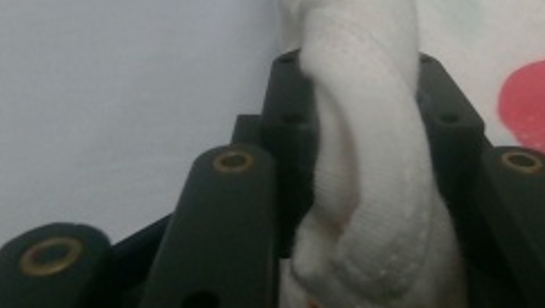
please estimate depth for the cloth @ (370, 160)
(Unit: inches)

~3.0 inches

Check whether the distance from the camera to pixel (289, 219) exceeds 1.8 inches. Return a boolean.

true

How far is pixel (257, 145) from where the picture was taken, in inches?

~3.6 inches

Between pixel (192, 138) and pixel (289, 232), which is further from where the shot was taken?

pixel (192, 138)

